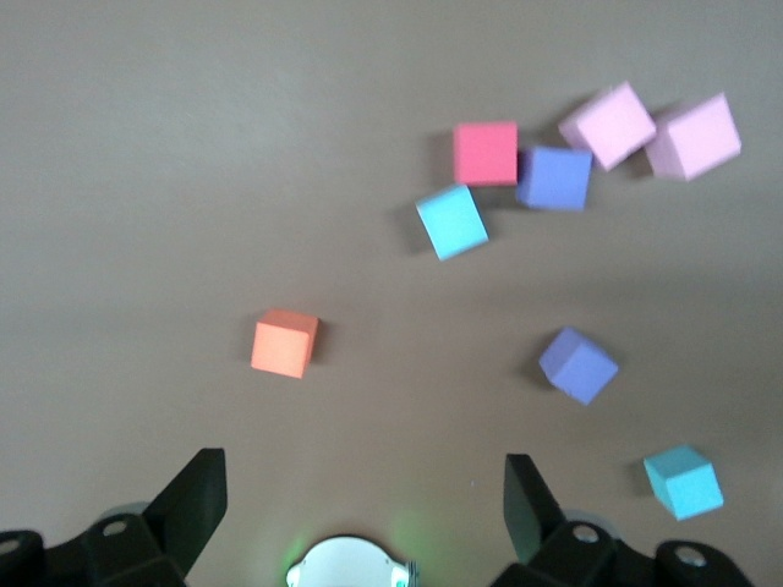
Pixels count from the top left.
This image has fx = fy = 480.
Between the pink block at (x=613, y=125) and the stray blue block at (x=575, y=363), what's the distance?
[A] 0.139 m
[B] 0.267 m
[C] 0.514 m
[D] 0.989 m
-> [B]
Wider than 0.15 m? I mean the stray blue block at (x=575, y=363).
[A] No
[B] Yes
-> [A]
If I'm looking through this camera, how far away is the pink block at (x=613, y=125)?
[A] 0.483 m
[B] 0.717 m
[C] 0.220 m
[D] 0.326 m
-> [A]
